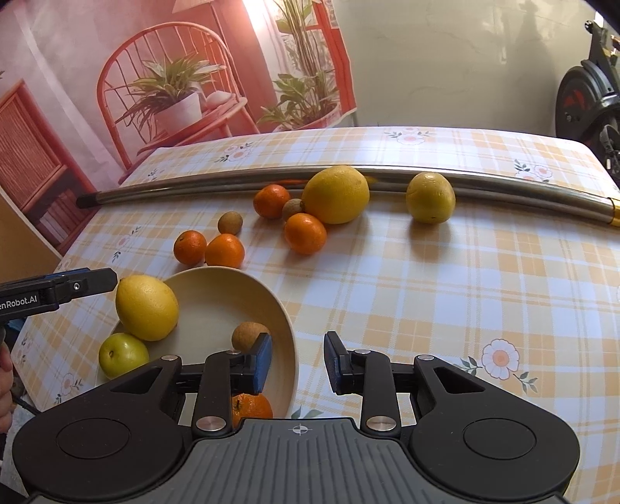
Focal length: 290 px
> What's the camera depth reading for the spot at [309, 351] in centimeters? Digits only.
21.2
> Distance of the spot at [407, 79] relative to the spot at [309, 351] in centimeters? Digits only.
131.7
> is the camera less than 100 cm away from the spot at [214, 100]
yep
